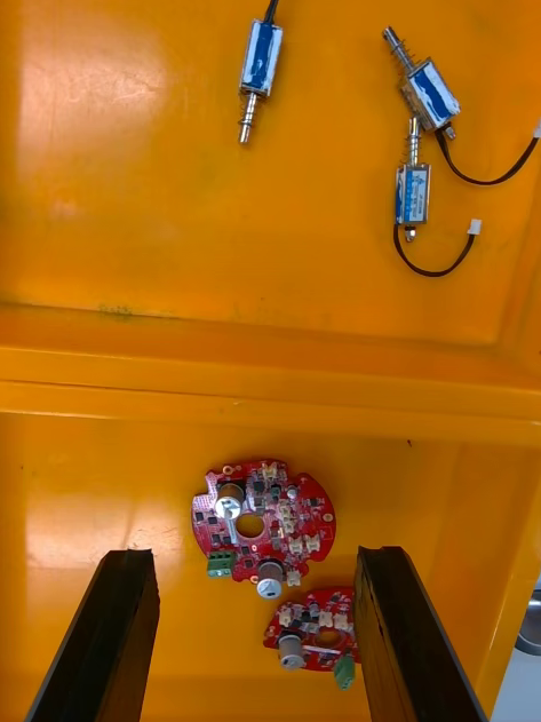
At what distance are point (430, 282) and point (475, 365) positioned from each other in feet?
0.180

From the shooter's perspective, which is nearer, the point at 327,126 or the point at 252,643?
the point at 327,126

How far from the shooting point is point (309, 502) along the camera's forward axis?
0.922ft

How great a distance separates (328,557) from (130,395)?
0.194 meters

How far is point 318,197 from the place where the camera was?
243 mm

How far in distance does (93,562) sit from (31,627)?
0.231 ft

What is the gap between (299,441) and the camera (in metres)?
0.283

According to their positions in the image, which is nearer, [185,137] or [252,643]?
[185,137]

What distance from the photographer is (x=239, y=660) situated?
33.2 centimetres

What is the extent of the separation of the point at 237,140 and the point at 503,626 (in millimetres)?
306

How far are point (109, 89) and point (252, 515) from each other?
0.255 metres

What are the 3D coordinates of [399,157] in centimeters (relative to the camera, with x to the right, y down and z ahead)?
(7.0, -11.0, 24.1)

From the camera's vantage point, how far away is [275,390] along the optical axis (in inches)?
8.05

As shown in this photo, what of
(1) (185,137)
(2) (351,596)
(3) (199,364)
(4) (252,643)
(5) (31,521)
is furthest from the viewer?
(4) (252,643)

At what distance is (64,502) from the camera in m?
0.281

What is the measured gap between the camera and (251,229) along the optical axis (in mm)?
245

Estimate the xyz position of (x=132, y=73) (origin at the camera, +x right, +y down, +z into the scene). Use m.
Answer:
(-0.069, -0.143, 0.216)

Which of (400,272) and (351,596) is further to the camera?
(351,596)

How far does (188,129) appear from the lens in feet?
0.743

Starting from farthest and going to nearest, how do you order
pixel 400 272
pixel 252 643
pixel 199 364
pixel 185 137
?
pixel 252 643
pixel 400 272
pixel 185 137
pixel 199 364

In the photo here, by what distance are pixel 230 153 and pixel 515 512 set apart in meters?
0.246

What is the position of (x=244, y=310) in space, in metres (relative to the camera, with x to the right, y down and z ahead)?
(-0.015, -0.029, 0.257)

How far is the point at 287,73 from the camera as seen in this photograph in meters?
0.223
